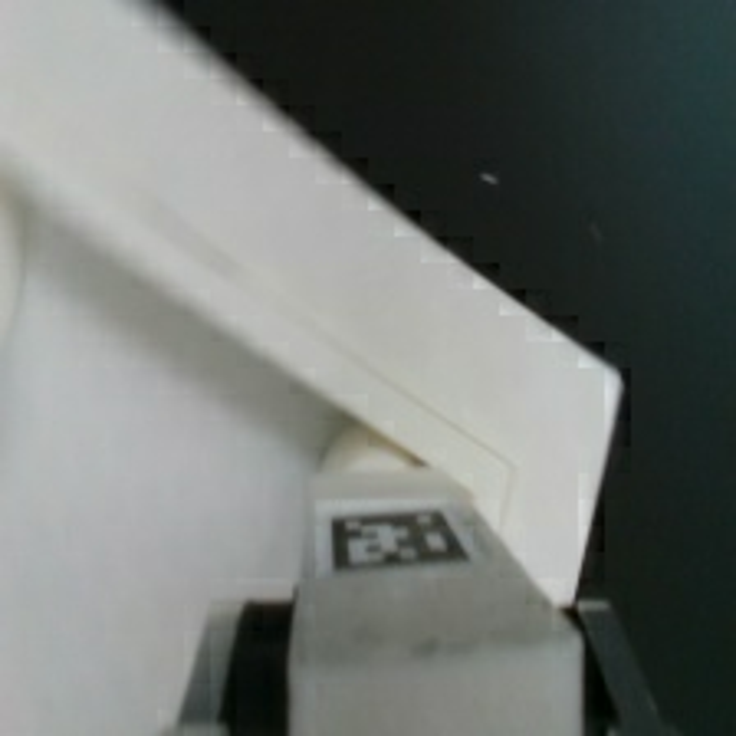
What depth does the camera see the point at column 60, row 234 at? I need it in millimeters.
That's 138 millimeters.
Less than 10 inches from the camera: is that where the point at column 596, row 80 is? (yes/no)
Yes.
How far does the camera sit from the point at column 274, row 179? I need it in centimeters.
The depth is 11.5 centimeters.
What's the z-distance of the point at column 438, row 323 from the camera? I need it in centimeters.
I'd say 11.8 centimeters.
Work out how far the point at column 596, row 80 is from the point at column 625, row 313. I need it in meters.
Somewhere around 0.039 meters.
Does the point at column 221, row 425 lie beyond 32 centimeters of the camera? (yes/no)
No.
